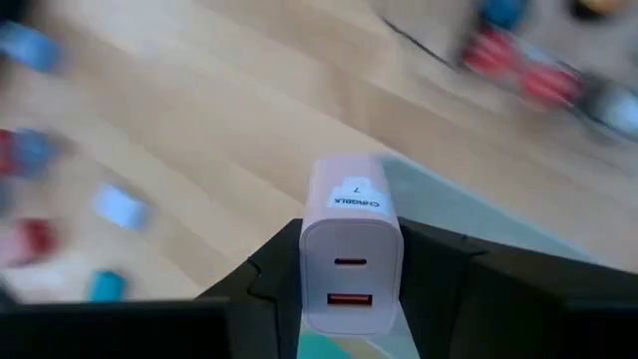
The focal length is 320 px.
[request] Give me the width of the small white charger block at pixel <351, 240>, please. Roughly is fine. Say it as you would aloud.
[reply] Twenty-seven millimetres
[request] I need the length of the small white charger block at pixel <351, 240>. Roughly is fine. Say it as you would aloud.
[reply] Fifty-nine millimetres
